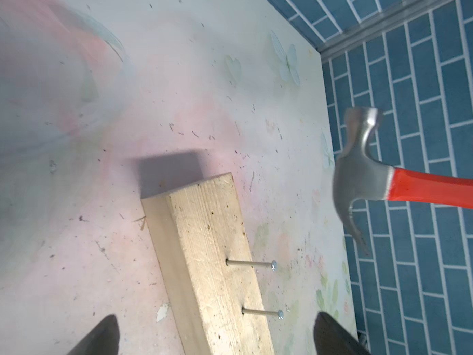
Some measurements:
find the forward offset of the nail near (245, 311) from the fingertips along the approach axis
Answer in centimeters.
approx. 8.0 cm
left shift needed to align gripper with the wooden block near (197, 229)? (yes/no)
yes
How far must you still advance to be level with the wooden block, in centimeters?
approx. 9.0 cm
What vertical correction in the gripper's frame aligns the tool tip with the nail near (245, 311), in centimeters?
10.6 cm down
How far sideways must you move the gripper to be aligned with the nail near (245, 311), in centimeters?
2.7 cm right
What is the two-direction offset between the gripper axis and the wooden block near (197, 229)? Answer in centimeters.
1.5 cm left; 2.5 cm down
